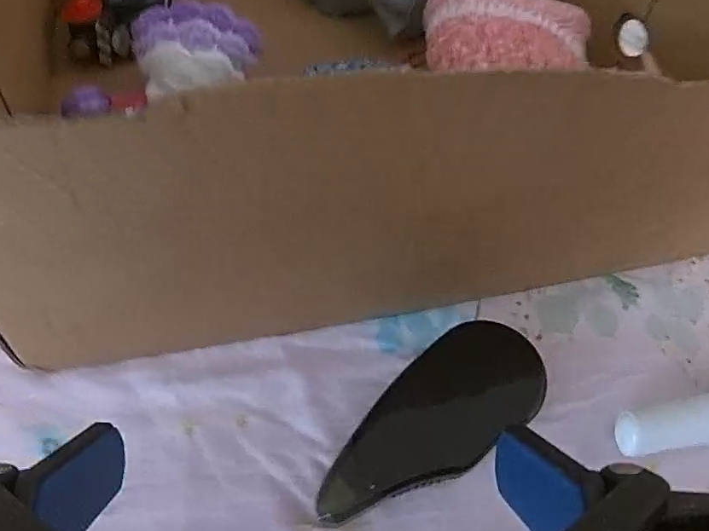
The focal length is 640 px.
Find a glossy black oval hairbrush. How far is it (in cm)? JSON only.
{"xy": [476, 383], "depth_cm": 18.6}
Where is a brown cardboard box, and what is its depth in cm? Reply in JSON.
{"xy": [276, 203], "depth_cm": 14.4}
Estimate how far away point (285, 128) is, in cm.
12.3
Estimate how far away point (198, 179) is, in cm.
13.1
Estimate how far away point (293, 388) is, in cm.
19.6
